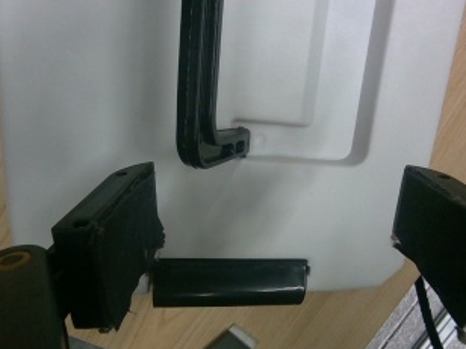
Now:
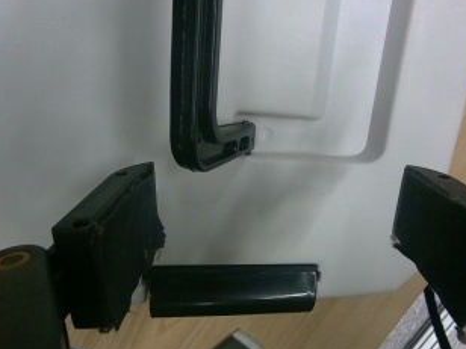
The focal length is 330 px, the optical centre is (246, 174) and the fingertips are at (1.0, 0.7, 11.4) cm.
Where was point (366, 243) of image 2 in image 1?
[353, 241]
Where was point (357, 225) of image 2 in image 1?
[345, 224]
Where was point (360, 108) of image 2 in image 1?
[345, 116]
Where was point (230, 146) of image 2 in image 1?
[228, 148]
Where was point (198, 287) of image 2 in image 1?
[198, 279]
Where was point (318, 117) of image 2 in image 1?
[307, 124]
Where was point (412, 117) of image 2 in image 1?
[392, 124]
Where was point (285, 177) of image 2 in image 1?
[278, 178]
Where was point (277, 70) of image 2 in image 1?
[270, 82]
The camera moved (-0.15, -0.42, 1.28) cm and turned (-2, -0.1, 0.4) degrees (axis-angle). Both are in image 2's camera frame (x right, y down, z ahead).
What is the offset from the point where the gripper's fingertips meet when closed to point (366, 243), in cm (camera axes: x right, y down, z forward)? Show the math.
Same point in image 1: (353, 241)
Lens distortion: small
With the camera's turn undone = (353, 241) rotated by (2, 0.1, -0.4) degrees = (353, 228)
Disparity in y = 228 − 243 = -15 px
Pixels from centre = 228 − 174 = 54 px
Depth = (focal length × move down − pixels from centre × move ahead) ÷ disparity = (330 × (-0.42) − 54 × 1.28) ÷ (-15) = (-138.6 − 69.12) ÷ (-15) = -207.72 ÷ (-15) = 13.8 cm
Right of the camera = (x − centre x) × depth ÷ focal length = (366 − 246) × 13.8 ÷ 330 = 5.0 cm
Down from the camera = (y − centre y) × depth ÷ focal length = (243 − 174) × 13.8 ÷ 330 = 2.9 cm
Offset = (right, down, depth) − fingertips = (5.0, 2.9, 13.8) − (1.0, 0.7, 11.4) = (4.0, 2.2, 2.4) cm
Between the fingers? no
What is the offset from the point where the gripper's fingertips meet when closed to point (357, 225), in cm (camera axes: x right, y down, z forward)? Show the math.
Same point in image 1: (345, 224)
Lens distortion: small
With the camera's turn undone = (345, 224) rotated by (2, 0.1, -0.4) degrees = (345, 212)
Disparity in y = 212 − 225 = -13 px
Pixels from centre = 212 − 174 = 38 px
Depth = (focal length × move down − pixels from centre × move ahead) ÷ disparity = (330 × (-0.42) − 38 × 1.28) ÷ (-13) = (-138.6 − 48.64) ÷ (-13) = -187.24 ÷ (-13) = 14.4 cm
Right of the camera = (x − centre x) × depth ÷ focal length = (357 − 246) × 14.4 ÷ 330 = 4.8 cm
Down from the camera = (y − centre y) × depth ÷ focal length = (225 − 174) × 14.4 ÷ 330 = 2.2 cm
Offset = (right, down, depth) − fingertips = (4.8, 2.2, 14.4) − (1.0, 0.7, 11.4) = (3.8, 1.5, 3.0) cm
Between the fingers? no
